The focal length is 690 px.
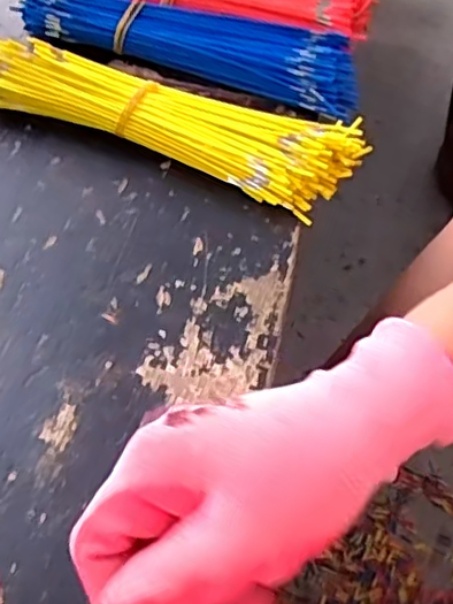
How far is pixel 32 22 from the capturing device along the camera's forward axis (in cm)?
49.0

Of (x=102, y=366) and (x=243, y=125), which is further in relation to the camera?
(x=243, y=125)

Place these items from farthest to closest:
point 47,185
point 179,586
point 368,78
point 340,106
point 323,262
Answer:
point 368,78 > point 323,262 > point 340,106 > point 47,185 > point 179,586

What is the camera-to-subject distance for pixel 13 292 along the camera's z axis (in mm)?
376

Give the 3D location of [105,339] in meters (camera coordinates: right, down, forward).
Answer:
(-0.064, 0.020, 0.361)

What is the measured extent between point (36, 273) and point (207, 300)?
98 mm

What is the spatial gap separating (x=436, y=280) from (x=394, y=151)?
0.866m

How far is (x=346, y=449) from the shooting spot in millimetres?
228

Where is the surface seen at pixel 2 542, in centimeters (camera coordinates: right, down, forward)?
(-9.7, 10.4, 30.0)

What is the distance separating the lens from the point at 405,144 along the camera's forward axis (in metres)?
1.292

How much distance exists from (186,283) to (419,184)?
0.957m

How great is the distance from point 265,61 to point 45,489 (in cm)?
31.9

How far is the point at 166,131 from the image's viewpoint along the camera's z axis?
426 mm

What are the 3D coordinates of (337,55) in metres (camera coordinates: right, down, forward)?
(0.078, -0.174, 0.483)

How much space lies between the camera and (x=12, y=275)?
382mm

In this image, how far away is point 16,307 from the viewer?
0.369m

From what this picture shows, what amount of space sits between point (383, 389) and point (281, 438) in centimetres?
3.9

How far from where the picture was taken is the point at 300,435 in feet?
0.744

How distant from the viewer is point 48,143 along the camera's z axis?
1.462ft

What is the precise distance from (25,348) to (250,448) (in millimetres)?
175

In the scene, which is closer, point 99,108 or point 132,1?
point 99,108

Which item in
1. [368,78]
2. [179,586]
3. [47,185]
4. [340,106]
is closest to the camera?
[179,586]
